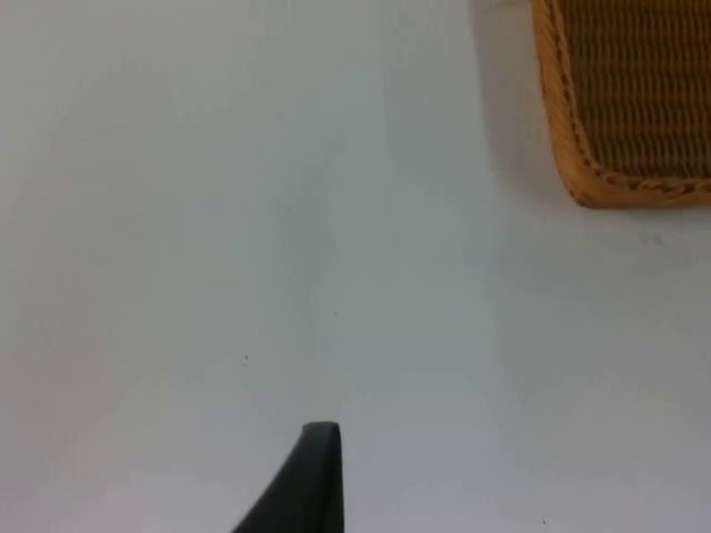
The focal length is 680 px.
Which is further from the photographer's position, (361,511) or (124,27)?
(124,27)

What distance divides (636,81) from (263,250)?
0.862 feet

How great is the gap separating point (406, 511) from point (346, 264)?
14.1cm

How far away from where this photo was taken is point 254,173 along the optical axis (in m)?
0.414

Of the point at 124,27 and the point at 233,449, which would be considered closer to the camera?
the point at 233,449

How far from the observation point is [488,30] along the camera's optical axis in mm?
462

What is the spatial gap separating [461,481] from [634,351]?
12.9cm

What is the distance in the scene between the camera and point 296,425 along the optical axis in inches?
14.58

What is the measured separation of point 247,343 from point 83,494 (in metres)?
0.111

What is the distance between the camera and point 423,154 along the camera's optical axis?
0.428m

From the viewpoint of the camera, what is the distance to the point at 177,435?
0.364 metres

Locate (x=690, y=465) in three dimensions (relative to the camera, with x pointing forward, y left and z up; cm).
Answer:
(38.3, -18.4, -10.4)

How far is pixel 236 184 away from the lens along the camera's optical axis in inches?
16.16

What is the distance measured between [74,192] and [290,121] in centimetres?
13.4

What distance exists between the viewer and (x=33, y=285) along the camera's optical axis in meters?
0.381

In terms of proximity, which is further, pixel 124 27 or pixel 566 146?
pixel 124 27

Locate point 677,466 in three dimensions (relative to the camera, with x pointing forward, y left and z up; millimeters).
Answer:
(382, -176, -105)

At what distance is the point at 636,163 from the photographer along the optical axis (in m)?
0.426

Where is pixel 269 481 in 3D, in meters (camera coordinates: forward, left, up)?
(0.361, 0.048, -0.107)

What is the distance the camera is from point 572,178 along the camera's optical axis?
38.4 centimetres

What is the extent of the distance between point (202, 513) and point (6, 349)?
138 millimetres
